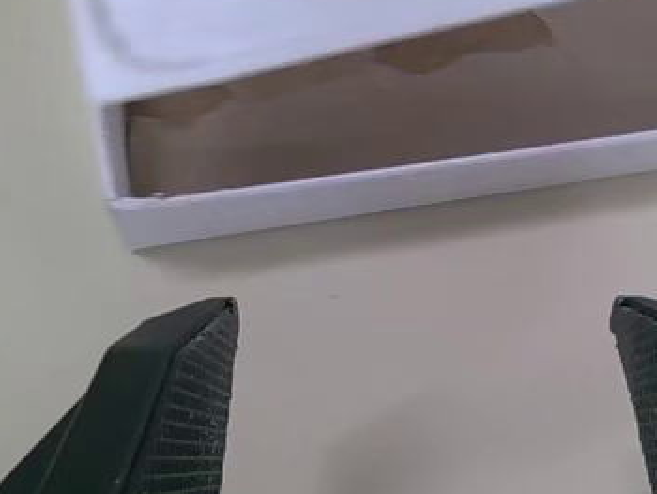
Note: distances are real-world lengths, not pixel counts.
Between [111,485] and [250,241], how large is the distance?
0.315 ft

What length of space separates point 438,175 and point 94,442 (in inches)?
3.96

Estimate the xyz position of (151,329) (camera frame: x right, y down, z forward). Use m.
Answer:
(-0.020, 0.009, 0.084)

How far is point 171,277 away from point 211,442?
69 millimetres

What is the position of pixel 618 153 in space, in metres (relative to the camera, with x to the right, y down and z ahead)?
(0.062, -0.020, 0.157)

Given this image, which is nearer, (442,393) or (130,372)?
(130,372)

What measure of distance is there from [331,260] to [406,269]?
0.052ft

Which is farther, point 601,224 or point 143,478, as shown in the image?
point 601,224

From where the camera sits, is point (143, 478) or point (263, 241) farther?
point (263, 241)

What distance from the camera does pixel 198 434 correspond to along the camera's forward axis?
8.0cm

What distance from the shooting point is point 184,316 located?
91 mm

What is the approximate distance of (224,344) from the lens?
9.5cm

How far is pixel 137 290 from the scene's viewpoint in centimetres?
15.1

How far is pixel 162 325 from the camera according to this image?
8.6 centimetres

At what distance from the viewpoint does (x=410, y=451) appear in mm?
139

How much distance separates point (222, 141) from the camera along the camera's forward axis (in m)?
0.162

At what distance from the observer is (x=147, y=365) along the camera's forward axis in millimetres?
74
